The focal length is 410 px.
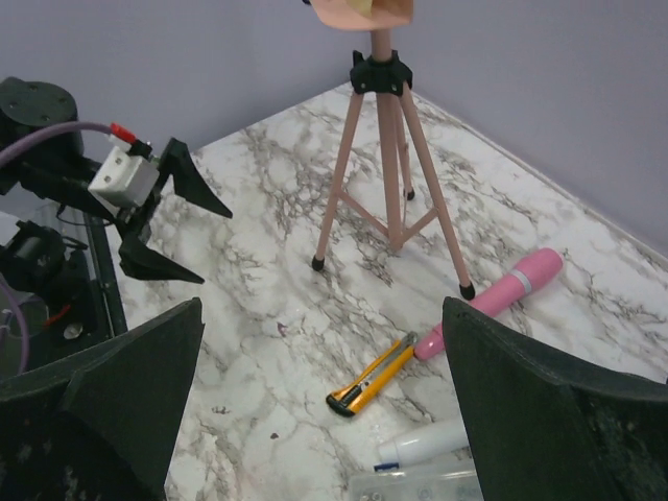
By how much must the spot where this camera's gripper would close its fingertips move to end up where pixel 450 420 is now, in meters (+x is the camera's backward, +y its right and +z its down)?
(-0.306, 0.132, 0.167)

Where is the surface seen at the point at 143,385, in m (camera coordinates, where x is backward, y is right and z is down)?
(-0.102, -0.049, 0.033)

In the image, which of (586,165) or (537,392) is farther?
(586,165)

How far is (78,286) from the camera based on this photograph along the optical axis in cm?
67.1

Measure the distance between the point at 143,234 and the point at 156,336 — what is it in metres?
0.377

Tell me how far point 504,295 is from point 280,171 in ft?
1.594

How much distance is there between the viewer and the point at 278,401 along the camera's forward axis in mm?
525

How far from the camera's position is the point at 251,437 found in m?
0.502

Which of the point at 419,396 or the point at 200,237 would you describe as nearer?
the point at 419,396

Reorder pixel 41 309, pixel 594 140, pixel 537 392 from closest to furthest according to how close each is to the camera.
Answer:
pixel 537 392 → pixel 594 140 → pixel 41 309

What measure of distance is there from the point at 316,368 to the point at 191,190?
278mm

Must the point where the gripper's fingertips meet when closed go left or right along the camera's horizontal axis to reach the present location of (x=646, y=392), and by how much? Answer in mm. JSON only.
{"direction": "right", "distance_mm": 52}

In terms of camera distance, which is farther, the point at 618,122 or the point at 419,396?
the point at 618,122

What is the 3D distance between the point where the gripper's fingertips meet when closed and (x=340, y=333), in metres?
0.432

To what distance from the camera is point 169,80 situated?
82.5cm

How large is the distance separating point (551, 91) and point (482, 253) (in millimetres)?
269

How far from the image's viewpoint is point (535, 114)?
66.2 cm

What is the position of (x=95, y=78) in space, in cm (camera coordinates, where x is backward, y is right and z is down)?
(-75.6, -45.2, -32.7)

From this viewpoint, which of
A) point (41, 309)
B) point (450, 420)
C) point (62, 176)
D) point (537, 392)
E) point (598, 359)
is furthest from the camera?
point (41, 309)

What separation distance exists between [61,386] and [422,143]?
413 millimetres

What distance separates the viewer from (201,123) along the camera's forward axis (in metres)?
0.915

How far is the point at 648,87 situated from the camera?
1.617 feet

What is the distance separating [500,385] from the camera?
0.096m

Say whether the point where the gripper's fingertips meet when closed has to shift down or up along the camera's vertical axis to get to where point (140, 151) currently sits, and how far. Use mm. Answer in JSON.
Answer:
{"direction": "up", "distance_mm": 111}

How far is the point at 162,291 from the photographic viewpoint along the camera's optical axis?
669 millimetres

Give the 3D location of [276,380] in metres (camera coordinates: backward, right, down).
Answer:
(-0.543, -0.081, 0.168)

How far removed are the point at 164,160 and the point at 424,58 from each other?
63.2 cm
